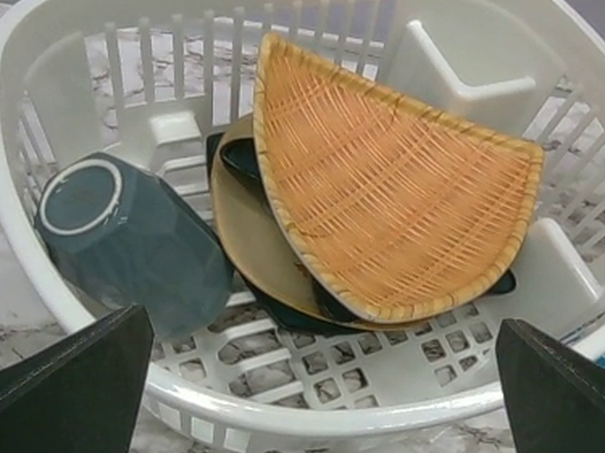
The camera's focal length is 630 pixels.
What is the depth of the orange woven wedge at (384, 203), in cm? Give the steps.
Physical size ≈ 18.5 cm
Edge pixels: (257, 150), (514, 258)
Size in pixels = sqrt((514 - 257)^2 + (258 - 150)^2) = 279 px
Depth = focal length * physical size / size in pixels = 630 * 18.5 / 279 = 41.8 cm
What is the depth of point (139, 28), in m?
0.416
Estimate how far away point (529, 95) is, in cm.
50.8
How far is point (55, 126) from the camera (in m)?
0.405
